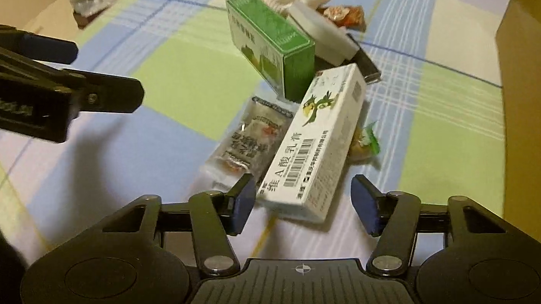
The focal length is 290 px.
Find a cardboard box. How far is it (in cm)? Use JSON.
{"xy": [302, 177], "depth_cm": 16.8}
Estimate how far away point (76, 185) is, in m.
0.20
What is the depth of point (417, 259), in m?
0.16
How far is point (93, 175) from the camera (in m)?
0.20
